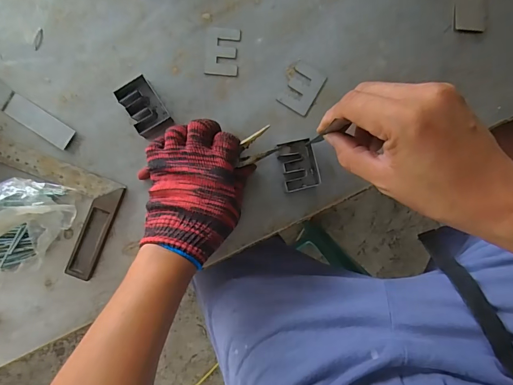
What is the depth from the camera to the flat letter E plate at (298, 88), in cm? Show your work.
Edge pixels: (312, 65), (288, 108)
Real size parallel to the image plane ≈ 5.6 cm
Size in pixels = √((312 - 288)² + (108 - 65)²) = 49 px
Focal length ≈ 360 px
Distance from the camera = focal length · real size / size in pixels = 360 · 5.6 / 49 = 41.1 cm
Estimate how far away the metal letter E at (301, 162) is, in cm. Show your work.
Edge pixels: (292, 141), (304, 189)
Real size parallel to the image plane ≈ 5.8 cm
Size in pixels = √((304 - 292)² + (189 - 141)²) = 49 px
Distance from the camera = focal length · real size / size in pixels = 360 · 5.8 / 49 = 42.6 cm
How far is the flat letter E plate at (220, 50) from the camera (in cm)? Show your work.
Edge pixels: (223, 27), (223, 76)
Real size parallel to the image plane ≈ 5.5 cm
Size in pixels = 76 - 27 = 49 px
Distance from the camera = focal length · real size / size in pixels = 360 · 5.5 / 49 = 40.4 cm
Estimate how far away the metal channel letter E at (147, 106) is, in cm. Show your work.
Edge pixels: (127, 82), (160, 134)
Real size parallel to the image plane ≈ 6.7 cm
Size in pixels = √((160 - 127)² + (134 - 82)²) = 62 px
Distance from the camera = focal length · real size / size in pixels = 360 · 6.7 / 62 = 38.9 cm
